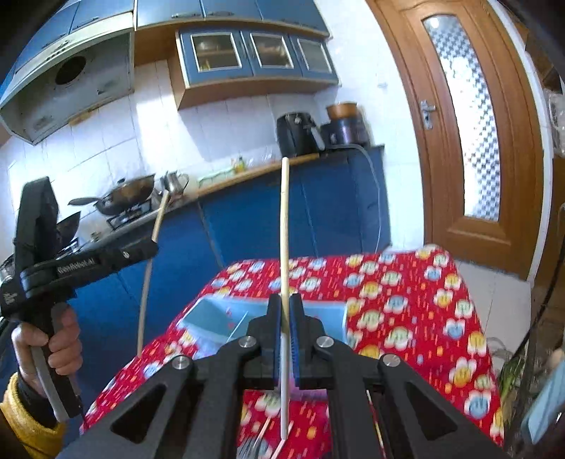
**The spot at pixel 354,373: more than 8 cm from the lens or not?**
No

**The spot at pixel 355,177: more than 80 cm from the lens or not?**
Yes

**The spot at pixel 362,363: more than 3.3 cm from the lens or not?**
Yes

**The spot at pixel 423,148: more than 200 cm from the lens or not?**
No

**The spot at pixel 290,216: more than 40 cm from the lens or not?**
Yes

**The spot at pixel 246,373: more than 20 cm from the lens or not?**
No

